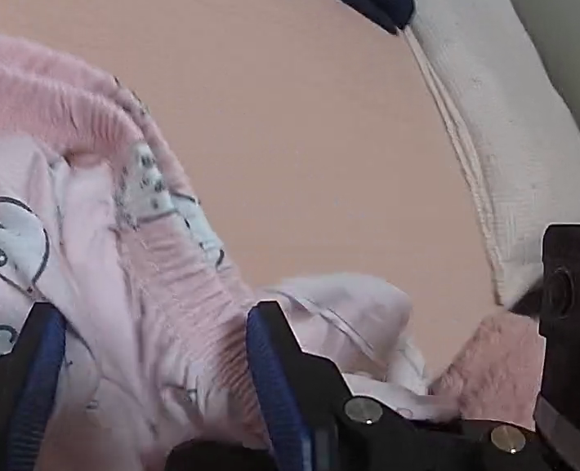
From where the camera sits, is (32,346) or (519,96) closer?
(32,346)

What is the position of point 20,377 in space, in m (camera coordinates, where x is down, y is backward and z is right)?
(0.028, -0.081, -0.048)

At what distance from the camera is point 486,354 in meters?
0.362

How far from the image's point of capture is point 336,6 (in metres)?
0.408

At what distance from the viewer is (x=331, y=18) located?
0.388 meters

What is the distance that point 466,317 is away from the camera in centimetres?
40.5

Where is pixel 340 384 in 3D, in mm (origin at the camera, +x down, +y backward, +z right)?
(29, -97, 11)

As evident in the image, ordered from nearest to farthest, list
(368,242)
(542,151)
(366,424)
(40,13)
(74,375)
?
1. (366,424)
2. (74,375)
3. (40,13)
4. (368,242)
5. (542,151)

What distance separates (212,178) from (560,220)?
497 mm

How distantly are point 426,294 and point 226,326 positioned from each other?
0.249 m

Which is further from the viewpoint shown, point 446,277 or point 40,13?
point 446,277

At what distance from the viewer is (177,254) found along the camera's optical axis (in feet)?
0.475

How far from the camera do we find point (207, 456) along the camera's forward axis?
0.428ft

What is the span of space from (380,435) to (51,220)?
108mm

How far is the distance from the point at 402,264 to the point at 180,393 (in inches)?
9.25

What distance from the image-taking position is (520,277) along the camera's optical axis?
0.492 m

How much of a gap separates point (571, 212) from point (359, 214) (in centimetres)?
42.9

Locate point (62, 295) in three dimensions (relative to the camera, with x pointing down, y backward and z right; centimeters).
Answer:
(1.7, -12.8, -6.2)

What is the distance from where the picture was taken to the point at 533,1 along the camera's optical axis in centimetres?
77.8

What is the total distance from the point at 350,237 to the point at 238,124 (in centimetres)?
9.8

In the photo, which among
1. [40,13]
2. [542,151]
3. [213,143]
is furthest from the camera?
[542,151]

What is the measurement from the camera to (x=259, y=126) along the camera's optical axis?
10.36 inches

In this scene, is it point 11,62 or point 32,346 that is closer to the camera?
point 32,346
